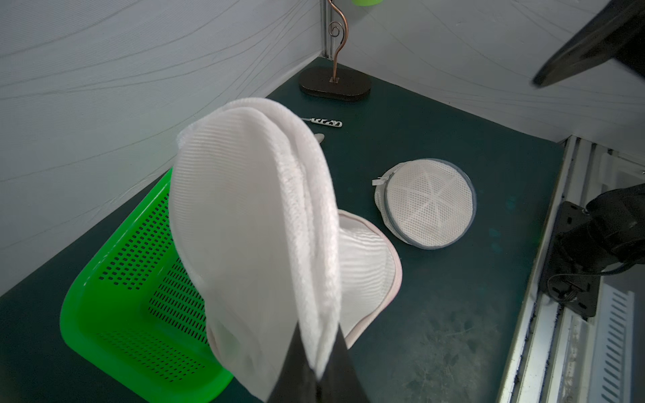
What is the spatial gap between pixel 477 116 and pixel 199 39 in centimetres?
73.4

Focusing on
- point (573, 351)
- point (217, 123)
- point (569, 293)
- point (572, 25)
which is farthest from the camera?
point (572, 25)

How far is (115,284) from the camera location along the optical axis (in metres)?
0.343

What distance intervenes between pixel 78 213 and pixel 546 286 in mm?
855

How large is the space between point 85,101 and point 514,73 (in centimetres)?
88.5

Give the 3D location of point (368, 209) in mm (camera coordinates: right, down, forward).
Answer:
(101, 29, 460)

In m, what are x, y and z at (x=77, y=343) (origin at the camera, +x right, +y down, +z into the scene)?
(-0.292, 0.169, 0.273)

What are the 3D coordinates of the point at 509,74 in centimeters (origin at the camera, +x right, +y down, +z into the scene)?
(45.8, -27.0, 54.2)

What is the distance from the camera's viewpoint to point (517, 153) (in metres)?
0.520

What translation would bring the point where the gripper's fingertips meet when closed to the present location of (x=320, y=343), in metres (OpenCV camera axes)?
(0.000, -0.011, -0.031)

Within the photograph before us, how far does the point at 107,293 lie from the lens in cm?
33.1

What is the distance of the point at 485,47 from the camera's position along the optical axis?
0.540 m

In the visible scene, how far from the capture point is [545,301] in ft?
1.185

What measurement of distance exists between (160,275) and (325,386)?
1.475ft

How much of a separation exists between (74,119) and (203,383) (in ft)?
1.464

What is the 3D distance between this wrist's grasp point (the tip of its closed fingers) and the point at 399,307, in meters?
0.324

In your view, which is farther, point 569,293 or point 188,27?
point 188,27

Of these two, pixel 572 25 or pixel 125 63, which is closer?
pixel 125 63

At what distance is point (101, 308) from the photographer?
1.056ft

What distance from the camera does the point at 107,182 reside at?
18.37 inches

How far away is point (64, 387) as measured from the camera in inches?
12.95

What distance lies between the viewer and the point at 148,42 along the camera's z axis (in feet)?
1.382

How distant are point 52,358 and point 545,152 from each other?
1002mm

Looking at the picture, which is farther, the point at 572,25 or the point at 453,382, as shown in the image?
the point at 572,25

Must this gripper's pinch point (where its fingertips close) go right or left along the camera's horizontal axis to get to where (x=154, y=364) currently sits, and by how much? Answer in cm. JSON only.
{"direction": "left", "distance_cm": 20.3}

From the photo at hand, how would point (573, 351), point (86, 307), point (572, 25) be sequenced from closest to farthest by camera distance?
point (86, 307)
point (573, 351)
point (572, 25)

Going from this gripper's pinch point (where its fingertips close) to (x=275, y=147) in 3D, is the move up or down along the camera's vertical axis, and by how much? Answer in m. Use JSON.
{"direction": "up", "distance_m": 0.066}
